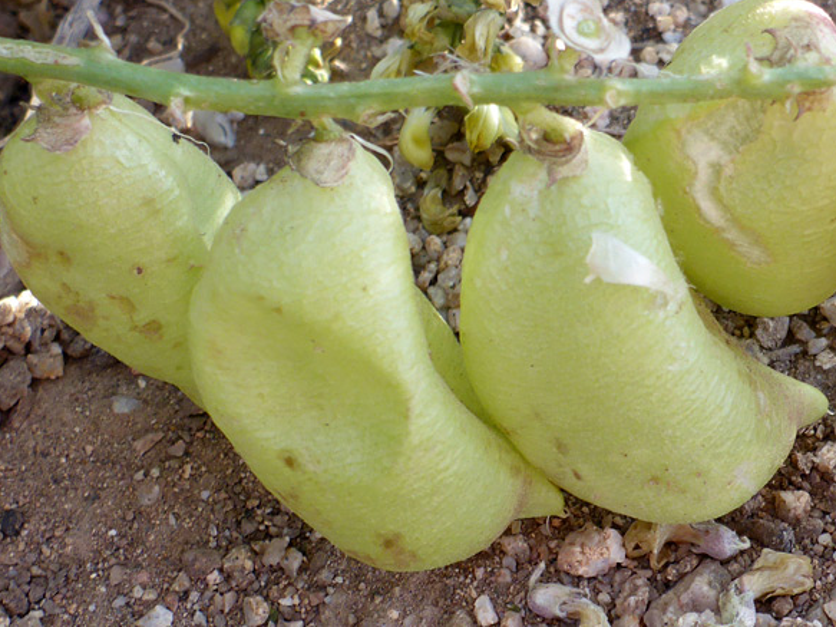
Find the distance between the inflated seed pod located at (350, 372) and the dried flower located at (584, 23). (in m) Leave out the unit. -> 0.051
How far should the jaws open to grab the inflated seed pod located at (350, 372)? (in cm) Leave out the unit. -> 1.8
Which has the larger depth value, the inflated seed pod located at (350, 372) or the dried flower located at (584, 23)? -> dried flower
